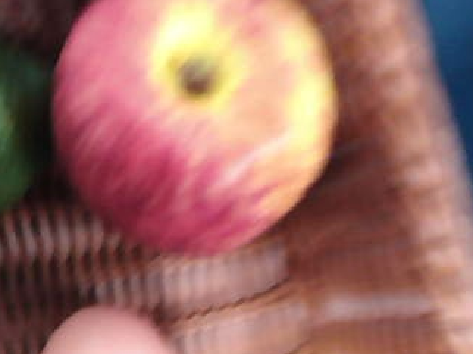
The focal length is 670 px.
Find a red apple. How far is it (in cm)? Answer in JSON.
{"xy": [194, 105], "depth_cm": 14.9}
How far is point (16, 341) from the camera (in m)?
0.21
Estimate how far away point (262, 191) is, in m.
0.16
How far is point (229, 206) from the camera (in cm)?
15.4
